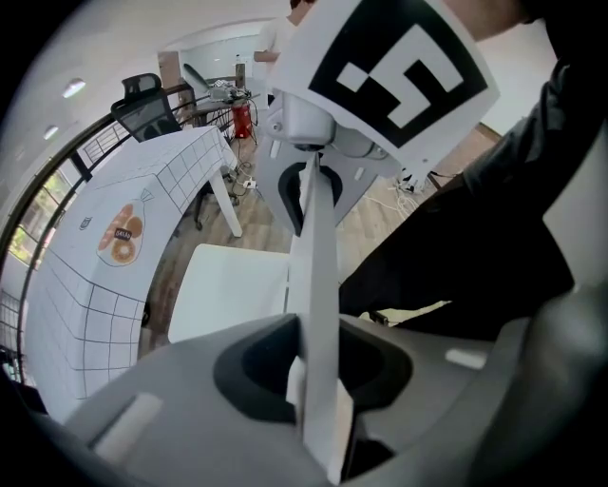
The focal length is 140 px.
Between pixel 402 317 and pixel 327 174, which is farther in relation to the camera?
pixel 402 317

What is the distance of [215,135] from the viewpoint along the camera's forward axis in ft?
1.451

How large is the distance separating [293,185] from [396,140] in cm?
9.5

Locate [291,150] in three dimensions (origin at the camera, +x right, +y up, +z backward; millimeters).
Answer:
(-12, 66, -91)

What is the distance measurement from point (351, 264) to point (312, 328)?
3.207 feet

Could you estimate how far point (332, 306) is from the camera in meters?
0.085

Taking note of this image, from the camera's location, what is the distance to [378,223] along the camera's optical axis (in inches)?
48.93

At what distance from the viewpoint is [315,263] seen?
0.320ft

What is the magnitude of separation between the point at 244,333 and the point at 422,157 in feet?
0.429

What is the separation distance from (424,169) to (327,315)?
10.2 cm

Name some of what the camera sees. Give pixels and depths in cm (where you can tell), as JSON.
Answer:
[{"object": "seat", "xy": [228, 291]}, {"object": "thin white backrest", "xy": [318, 284], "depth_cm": 9.3}]

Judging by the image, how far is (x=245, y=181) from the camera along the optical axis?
1.351 m

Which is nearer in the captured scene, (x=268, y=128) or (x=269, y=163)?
(x=268, y=128)

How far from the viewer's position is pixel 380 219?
1.273 meters

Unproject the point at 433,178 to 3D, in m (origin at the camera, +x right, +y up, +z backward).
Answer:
(2.279, 1.178, -1.965)

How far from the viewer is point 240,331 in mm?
65

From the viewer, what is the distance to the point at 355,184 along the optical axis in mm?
110

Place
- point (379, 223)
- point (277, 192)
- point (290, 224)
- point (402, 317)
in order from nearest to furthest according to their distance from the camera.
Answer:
point (277, 192) < point (290, 224) < point (402, 317) < point (379, 223)
